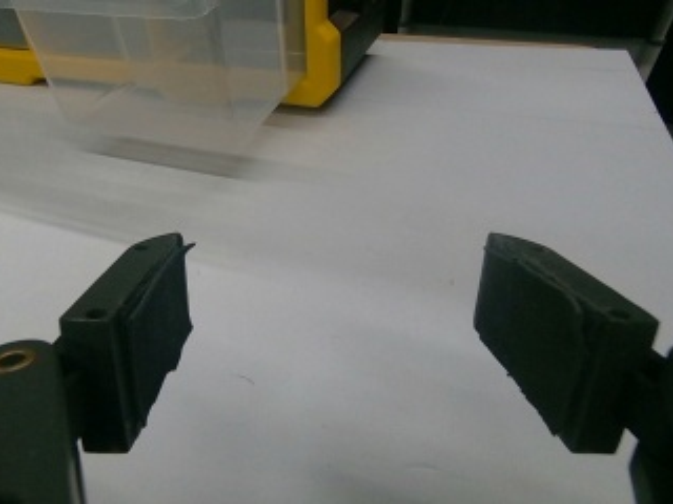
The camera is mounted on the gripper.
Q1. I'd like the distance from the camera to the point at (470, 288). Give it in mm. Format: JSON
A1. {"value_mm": 188}

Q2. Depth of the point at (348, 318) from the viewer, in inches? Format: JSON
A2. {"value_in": 6.9}

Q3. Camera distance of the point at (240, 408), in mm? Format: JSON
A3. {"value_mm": 144}

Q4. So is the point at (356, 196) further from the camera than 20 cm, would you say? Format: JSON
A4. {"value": true}

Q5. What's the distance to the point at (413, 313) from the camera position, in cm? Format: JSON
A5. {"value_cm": 17.7}

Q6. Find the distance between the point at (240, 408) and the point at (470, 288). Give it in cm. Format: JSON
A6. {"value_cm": 10.1}

